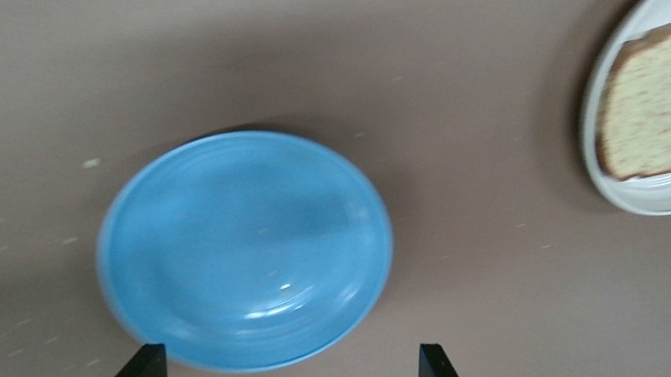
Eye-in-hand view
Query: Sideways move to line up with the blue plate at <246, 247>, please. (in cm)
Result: left: 4.6 cm
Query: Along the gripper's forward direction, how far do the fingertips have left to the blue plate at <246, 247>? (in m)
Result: 0.156 m
